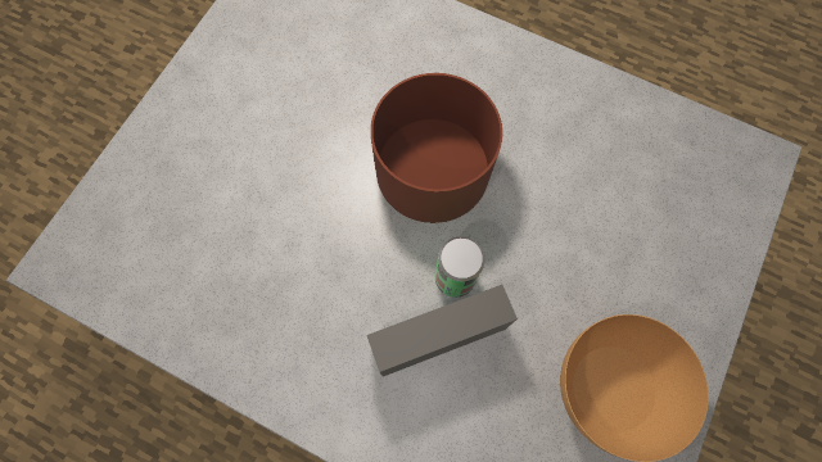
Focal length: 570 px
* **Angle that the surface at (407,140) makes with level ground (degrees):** 0 deg
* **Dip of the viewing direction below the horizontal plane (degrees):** 72 deg
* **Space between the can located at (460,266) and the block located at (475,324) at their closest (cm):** 1.9 cm
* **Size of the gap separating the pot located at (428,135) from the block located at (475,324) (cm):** 14.4 cm
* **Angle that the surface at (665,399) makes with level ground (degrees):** 50 deg
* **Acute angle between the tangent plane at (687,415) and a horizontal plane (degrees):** 76 deg
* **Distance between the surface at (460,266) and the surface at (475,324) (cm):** 8.3 cm
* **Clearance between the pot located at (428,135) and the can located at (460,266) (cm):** 6.3 cm
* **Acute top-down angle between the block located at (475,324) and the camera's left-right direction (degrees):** 21 deg
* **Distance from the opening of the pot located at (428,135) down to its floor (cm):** 13.7 cm
